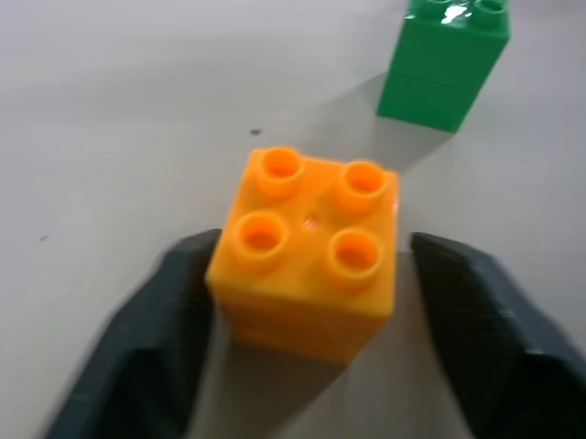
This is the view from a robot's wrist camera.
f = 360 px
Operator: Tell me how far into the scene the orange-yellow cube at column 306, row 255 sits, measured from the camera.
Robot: 7.0 cm.
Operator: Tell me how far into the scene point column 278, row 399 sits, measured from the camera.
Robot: 8.4 cm.
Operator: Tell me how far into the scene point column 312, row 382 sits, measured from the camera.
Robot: 8.6 cm.
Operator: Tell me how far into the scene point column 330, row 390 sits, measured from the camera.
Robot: 8.5 cm.
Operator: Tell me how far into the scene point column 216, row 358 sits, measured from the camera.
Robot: 8.7 cm.
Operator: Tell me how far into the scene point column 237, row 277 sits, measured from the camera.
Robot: 6.8 cm.
